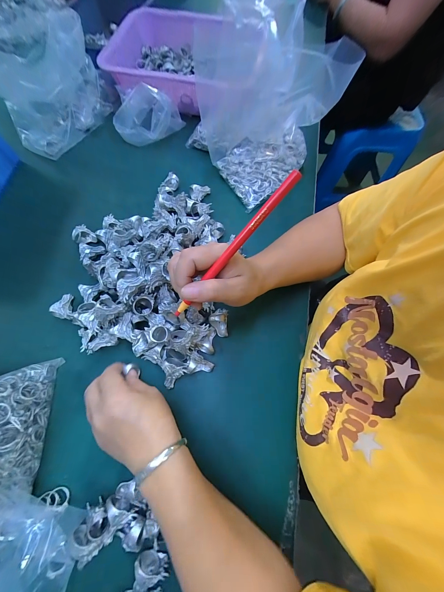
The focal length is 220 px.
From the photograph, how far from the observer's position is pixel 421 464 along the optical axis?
0.133 meters

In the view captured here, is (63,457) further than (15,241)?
No

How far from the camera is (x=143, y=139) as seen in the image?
44.2 cm

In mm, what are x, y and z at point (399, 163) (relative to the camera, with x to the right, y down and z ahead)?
(702, -522, 887)

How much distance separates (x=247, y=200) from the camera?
0.399 meters

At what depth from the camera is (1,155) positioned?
16.18 inches

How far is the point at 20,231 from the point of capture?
0.399 metres

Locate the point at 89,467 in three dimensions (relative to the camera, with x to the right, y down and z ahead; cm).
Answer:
(-16.3, 21.1, 27.7)

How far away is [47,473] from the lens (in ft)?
0.882

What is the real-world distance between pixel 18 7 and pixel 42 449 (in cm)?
105.3

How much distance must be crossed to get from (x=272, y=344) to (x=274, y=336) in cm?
1.2

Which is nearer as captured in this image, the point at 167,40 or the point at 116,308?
the point at 116,308

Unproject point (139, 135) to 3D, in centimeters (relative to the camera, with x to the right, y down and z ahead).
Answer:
(-16.1, -31.4, 43.9)

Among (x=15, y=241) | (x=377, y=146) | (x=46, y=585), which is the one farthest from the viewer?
(x=377, y=146)

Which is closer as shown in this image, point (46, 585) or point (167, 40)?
point (46, 585)

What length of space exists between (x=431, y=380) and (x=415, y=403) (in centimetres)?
1.8

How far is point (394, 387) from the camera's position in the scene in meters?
0.166

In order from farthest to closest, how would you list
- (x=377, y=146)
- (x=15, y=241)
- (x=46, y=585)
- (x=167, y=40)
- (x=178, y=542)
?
(x=377, y=146)
(x=167, y=40)
(x=15, y=241)
(x=46, y=585)
(x=178, y=542)

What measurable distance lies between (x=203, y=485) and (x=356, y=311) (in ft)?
0.748

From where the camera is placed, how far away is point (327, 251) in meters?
0.297

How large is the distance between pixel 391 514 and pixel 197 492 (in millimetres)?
152

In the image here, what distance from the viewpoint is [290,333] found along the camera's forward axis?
33.2 cm

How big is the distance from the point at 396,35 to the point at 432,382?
733mm
